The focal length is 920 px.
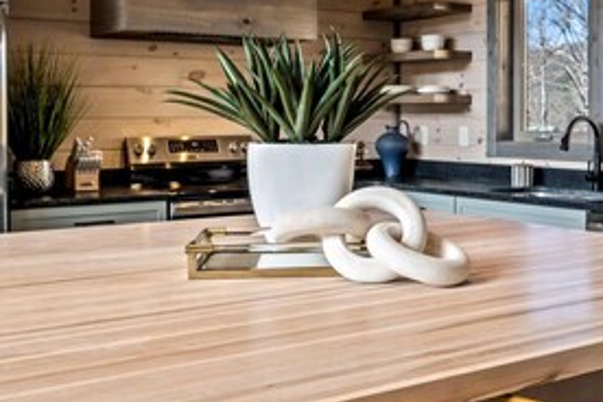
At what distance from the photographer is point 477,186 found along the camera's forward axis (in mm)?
4467

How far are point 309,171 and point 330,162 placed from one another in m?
0.05

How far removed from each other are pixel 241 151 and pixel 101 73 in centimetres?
82

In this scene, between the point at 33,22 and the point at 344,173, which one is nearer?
the point at 344,173

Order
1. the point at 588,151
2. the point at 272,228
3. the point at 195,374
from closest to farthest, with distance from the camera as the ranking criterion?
the point at 195,374
the point at 272,228
the point at 588,151

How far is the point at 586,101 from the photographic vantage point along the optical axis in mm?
4271

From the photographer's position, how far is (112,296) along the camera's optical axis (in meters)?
1.54

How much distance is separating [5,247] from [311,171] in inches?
28.2

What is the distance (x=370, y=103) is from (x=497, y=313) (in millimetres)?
738

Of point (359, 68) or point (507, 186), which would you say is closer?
point (359, 68)

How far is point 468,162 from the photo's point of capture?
4950 mm

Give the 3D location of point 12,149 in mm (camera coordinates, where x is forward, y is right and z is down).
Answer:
(4181, -1249, -233)

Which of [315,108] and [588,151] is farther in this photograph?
[588,151]

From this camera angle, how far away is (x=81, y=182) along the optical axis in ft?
13.8

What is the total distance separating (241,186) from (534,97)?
5.22ft

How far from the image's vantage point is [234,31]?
447 centimetres

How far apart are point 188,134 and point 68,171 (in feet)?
2.44

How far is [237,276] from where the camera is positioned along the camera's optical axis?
5.48 ft

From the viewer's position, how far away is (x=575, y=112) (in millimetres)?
4403

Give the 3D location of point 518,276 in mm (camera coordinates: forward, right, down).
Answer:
(1659, 398, 138)

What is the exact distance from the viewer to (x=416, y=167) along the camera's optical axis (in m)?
5.32

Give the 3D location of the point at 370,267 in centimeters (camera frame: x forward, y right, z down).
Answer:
(158, 12, 11)

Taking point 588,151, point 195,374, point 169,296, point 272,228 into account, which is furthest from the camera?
point 588,151
